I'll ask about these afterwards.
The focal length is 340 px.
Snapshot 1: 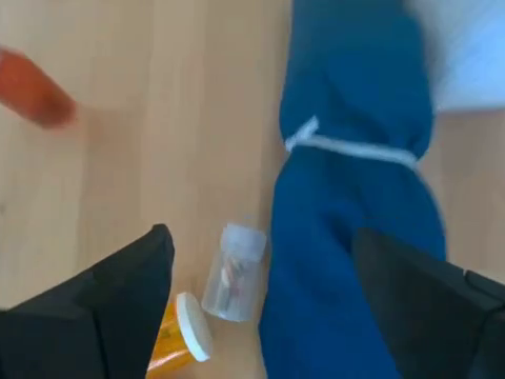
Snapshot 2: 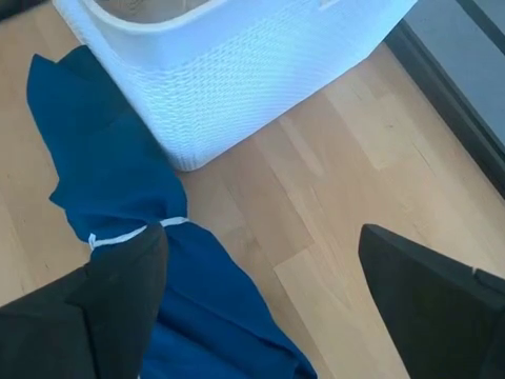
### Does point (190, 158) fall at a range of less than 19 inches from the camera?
yes

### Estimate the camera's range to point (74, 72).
approx. 10.2 inches

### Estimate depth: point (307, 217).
approx. 13.0 inches

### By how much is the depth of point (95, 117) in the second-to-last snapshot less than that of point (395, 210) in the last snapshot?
3.2 inches

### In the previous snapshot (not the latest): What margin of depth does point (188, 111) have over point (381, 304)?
approx. 7.0 inches

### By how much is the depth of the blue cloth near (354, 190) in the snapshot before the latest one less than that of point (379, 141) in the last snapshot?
6.8 inches

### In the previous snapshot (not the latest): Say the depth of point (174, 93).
approx. 10.7 inches

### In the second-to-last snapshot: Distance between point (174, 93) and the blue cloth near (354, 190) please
approx. 6.5 inches

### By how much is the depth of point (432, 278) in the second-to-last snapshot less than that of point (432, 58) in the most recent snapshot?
11.9 inches

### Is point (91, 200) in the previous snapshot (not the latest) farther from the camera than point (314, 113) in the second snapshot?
no

